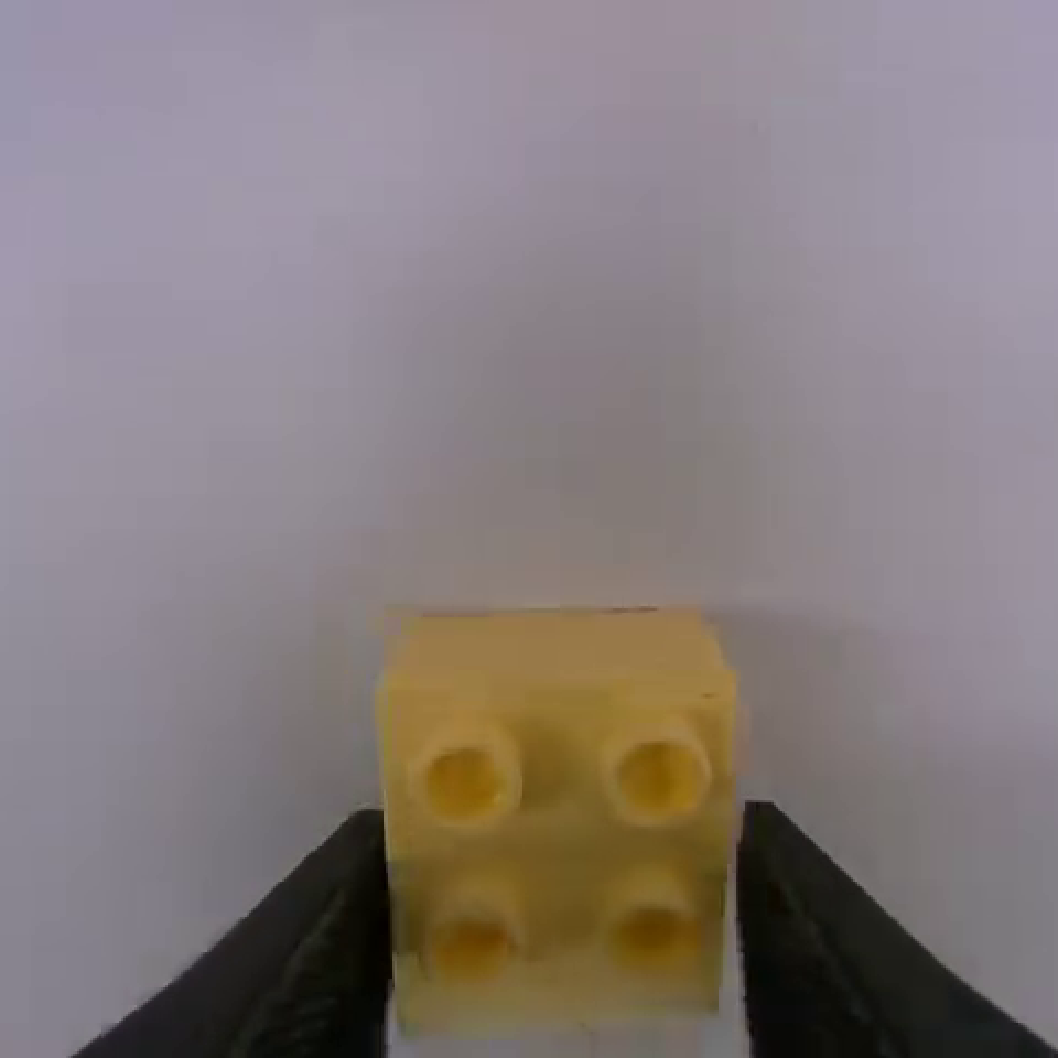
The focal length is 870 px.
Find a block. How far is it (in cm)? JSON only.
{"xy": [556, 765], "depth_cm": 7.6}
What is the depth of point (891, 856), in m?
0.103
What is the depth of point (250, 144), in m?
0.083
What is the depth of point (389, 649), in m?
0.094
